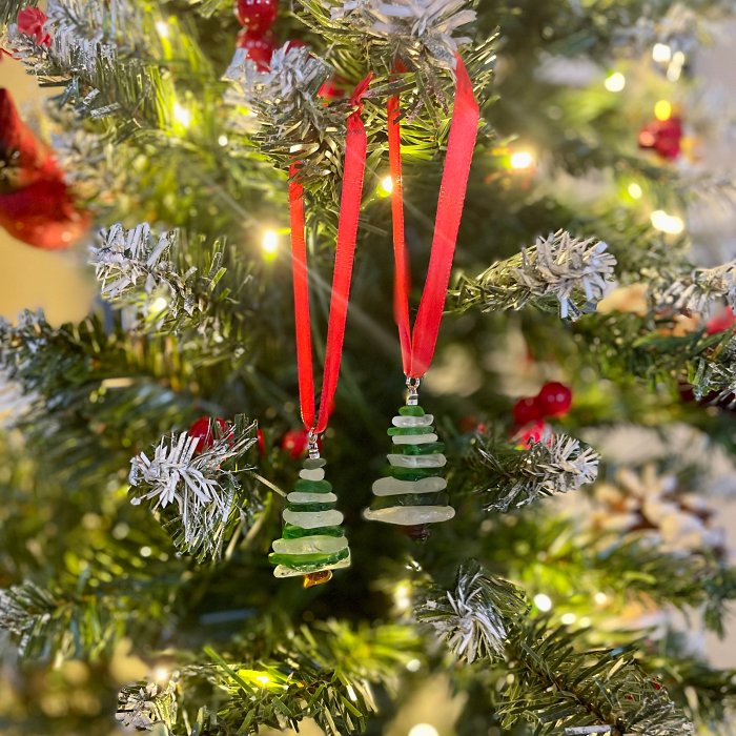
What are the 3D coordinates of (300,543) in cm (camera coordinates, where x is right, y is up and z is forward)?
(-3, -8, 30)

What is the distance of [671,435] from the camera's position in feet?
1.91

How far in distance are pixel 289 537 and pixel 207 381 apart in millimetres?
166

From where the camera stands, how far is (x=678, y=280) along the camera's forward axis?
0.38m

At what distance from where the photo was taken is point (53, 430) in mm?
462

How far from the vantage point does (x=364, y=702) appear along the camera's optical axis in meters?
0.34

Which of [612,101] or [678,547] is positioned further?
[612,101]

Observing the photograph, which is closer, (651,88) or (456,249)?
(456,249)

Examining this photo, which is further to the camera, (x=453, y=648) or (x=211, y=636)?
(x=211, y=636)

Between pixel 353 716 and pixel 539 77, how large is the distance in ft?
1.91

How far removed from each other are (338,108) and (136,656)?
36 centimetres

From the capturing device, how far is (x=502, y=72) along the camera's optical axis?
1.95 ft

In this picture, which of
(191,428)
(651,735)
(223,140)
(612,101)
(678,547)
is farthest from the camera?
(612,101)

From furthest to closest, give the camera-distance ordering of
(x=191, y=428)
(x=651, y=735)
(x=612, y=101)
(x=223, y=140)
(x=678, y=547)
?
1. (x=612, y=101)
2. (x=678, y=547)
3. (x=223, y=140)
4. (x=191, y=428)
5. (x=651, y=735)

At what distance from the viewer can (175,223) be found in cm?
46

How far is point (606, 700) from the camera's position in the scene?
11.8 inches

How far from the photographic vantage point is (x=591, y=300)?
0.90 feet

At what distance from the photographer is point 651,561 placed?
1.53 ft

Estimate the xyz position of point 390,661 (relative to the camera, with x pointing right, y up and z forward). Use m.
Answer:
(0.01, -0.18, 0.43)

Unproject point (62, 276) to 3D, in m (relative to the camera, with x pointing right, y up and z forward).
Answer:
(-0.38, 0.11, 0.84)

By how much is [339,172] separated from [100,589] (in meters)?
0.30

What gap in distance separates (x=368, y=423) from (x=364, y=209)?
169 millimetres

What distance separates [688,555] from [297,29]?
448 millimetres
